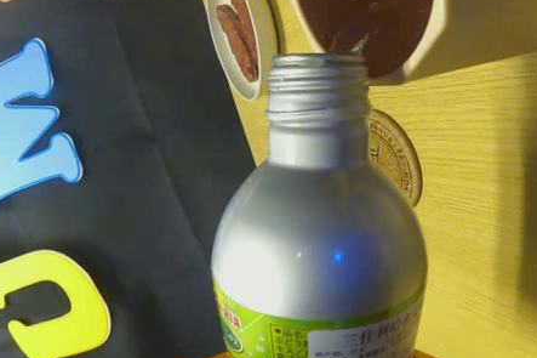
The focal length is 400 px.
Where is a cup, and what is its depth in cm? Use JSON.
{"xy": [452, 0], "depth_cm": 8.6}
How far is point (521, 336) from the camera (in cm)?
24.6
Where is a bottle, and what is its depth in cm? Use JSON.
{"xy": [318, 243], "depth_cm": 8.8}
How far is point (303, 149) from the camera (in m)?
0.094
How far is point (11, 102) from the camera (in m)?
0.593
